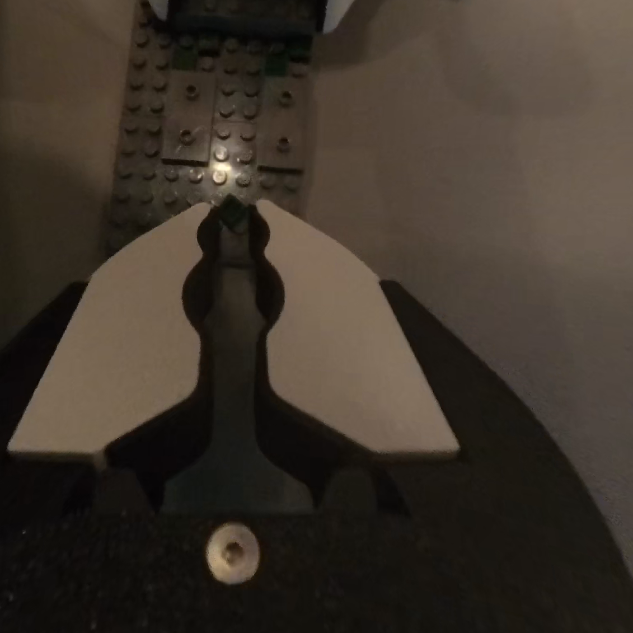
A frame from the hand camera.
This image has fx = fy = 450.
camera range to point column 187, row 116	139 mm
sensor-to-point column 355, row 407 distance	75 mm
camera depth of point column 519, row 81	169 mm
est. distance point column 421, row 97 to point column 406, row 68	12 mm
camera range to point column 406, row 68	160 mm
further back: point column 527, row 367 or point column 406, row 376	point column 527, row 367
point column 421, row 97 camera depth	161 mm
